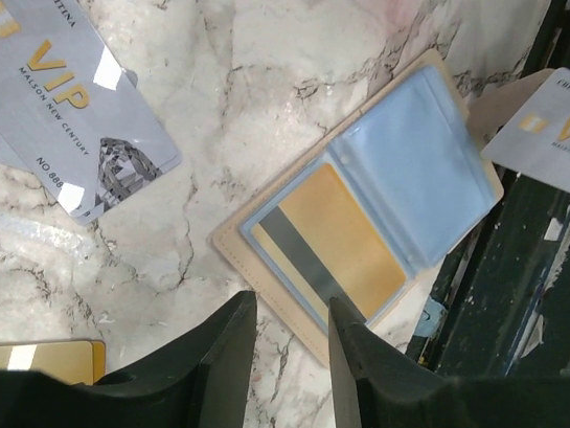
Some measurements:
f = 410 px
[request] Find the left/right offset of the light-blue sleeve located at (418, 167) relative to the tips of the gripper.
[a] right by 6.9 cm [b] left by 6.9 cm
[reply] a
[request] How much do the fingers need to go left or right to get in line with the gold-orange card located at (335, 251)?
[a] right by 2.2 cm [b] left by 2.2 cm
[reply] a
[request] How far apart sideways are the gripper tips and the pale VIP card located at (62, 94), and in what direction?
[a] right by 9.4 cm [b] left by 9.4 cm
[reply] b
[request] Teleop check — nudging the hand 5 cm forward, would it still be short of the pale VIP card located at (62, 94)?
[a] No [b] Yes
[reply] b
[request] By how much should the gripper move forward to bring its tips level with the gold-orange card located at (335, 251)?
[a] 10.2 cm [b] 6.0 cm
[reply] b
